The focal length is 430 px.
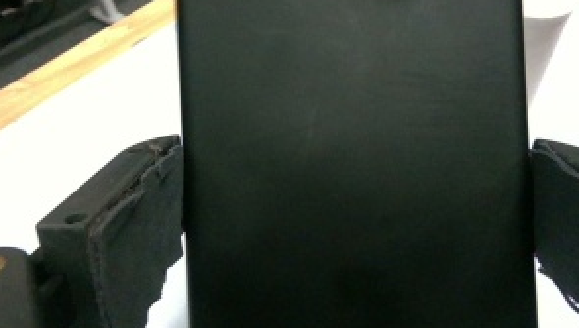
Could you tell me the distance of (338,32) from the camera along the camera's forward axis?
0.09 metres

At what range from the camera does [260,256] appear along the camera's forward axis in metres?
0.09

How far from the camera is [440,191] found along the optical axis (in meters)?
0.09

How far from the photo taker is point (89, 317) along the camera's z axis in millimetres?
69

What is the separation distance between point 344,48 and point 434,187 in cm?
3.5

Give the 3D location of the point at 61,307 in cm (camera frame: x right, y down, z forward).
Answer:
(-3.4, 2.1, 6.6)

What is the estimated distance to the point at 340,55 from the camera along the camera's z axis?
8.7cm

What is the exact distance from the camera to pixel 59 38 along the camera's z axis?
1737 millimetres

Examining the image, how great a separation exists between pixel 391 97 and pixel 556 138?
0.25m

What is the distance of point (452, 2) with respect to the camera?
84 millimetres

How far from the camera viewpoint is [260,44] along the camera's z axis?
3.51 inches

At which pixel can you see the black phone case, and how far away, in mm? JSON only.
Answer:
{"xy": [354, 148], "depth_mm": 89}

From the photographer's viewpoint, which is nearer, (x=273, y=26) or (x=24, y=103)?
(x=273, y=26)

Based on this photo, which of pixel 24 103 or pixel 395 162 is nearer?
pixel 395 162

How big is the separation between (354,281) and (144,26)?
46.7 centimetres

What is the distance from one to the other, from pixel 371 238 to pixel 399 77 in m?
0.03

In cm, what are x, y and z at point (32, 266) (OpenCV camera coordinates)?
(-3.7, 1.5, 6.4)
